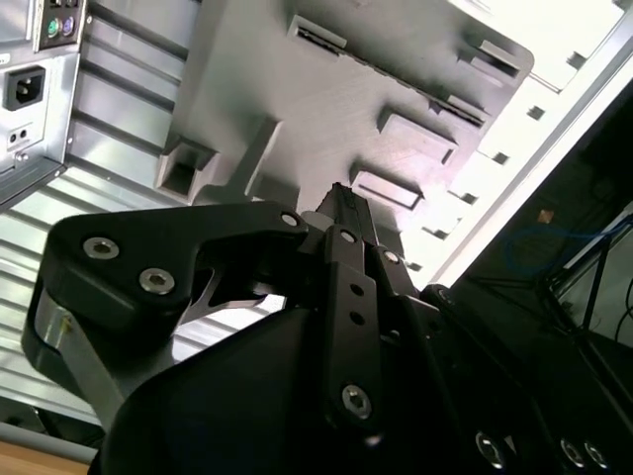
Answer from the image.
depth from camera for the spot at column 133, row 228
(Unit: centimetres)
8.5 cm
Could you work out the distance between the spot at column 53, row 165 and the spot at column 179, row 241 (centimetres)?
28.5 cm
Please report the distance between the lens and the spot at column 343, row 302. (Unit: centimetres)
8.9 cm
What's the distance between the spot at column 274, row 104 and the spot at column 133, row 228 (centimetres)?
21.9 cm
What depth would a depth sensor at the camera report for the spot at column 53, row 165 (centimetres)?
30.6 cm
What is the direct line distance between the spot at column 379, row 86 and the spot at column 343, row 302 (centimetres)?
22.3 cm
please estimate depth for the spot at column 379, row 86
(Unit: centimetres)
27.4 cm
